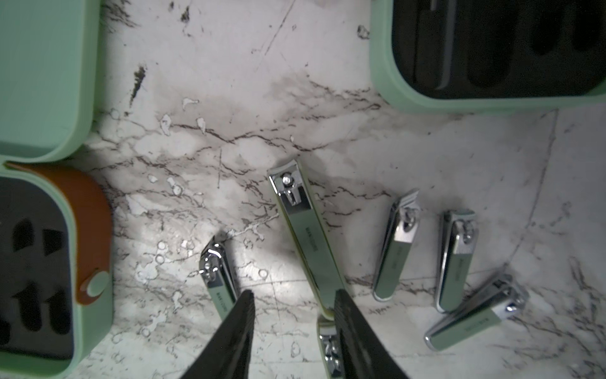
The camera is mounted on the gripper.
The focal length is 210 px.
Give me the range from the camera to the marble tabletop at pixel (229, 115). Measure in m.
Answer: Seen from the camera, the marble tabletop at pixel (229, 115) lies at a depth of 0.110 metres.
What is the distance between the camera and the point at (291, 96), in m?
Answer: The z-distance from the camera to the point at (291, 96) is 0.107 metres.
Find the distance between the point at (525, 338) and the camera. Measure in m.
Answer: The point at (525, 338) appears at a camera distance of 0.123 metres.
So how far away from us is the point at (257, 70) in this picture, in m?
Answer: The depth of the point at (257, 70) is 0.106 metres.
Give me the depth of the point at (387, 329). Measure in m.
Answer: Seen from the camera, the point at (387, 329) lies at a depth of 0.125 metres.
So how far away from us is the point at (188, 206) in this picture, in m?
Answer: Looking through the camera, the point at (188, 206) is about 0.117 metres away.
